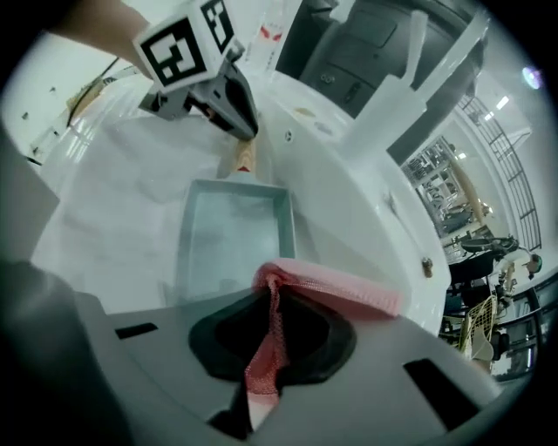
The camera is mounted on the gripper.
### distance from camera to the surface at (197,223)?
19.2 cm

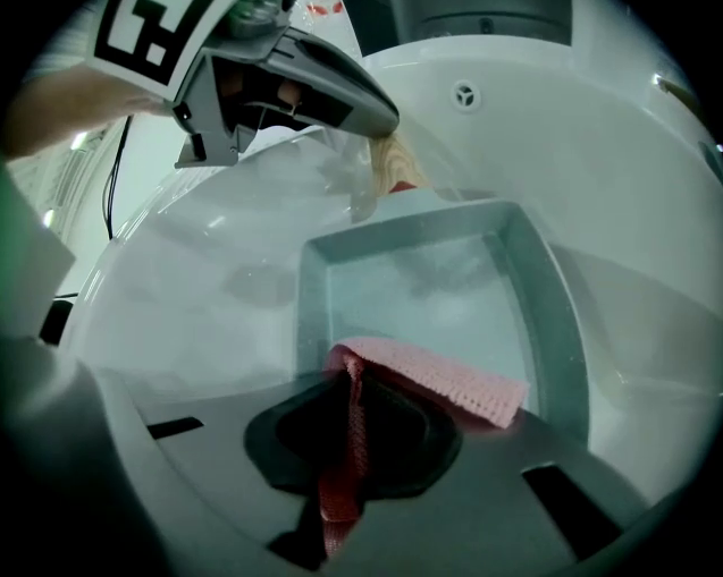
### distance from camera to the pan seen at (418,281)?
12.3 cm

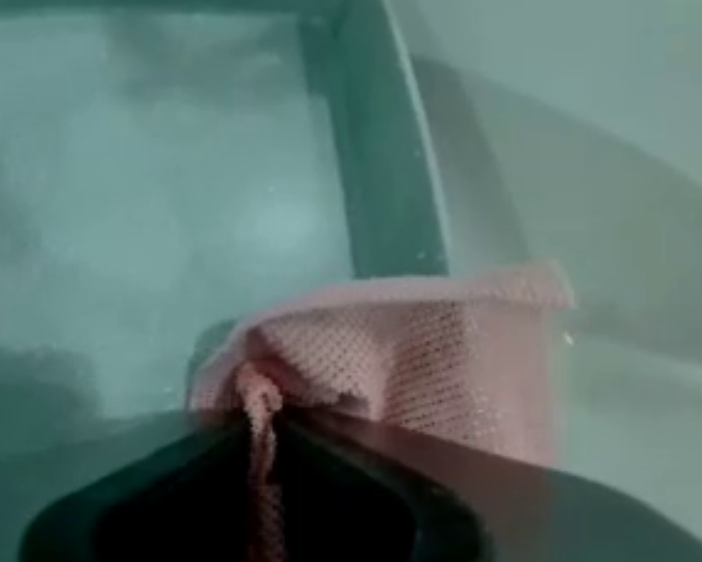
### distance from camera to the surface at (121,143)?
9.9 cm

